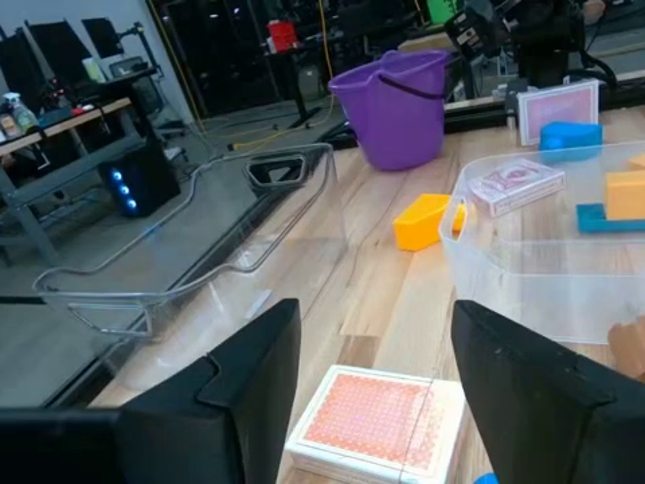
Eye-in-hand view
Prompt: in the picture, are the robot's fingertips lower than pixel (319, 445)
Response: No.

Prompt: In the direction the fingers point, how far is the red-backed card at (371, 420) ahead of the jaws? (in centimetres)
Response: Still 10.6 cm.

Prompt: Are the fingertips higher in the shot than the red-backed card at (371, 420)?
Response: Yes.

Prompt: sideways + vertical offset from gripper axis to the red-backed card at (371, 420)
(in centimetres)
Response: Go 0.7 cm to the right and 12.6 cm down.

